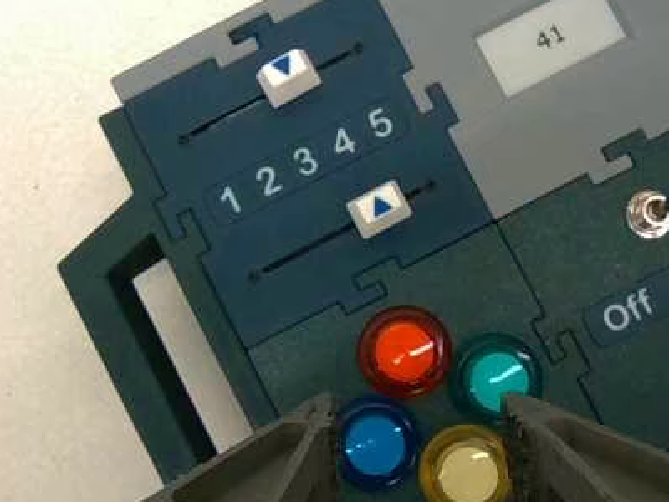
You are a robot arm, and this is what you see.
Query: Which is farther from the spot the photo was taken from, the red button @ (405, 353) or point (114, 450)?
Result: point (114, 450)
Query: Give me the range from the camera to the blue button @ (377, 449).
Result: around 0.24 meters
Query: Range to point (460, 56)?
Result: around 0.26 meters
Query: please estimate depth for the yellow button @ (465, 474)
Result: around 0.24 meters
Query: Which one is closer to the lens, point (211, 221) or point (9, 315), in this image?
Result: point (211, 221)
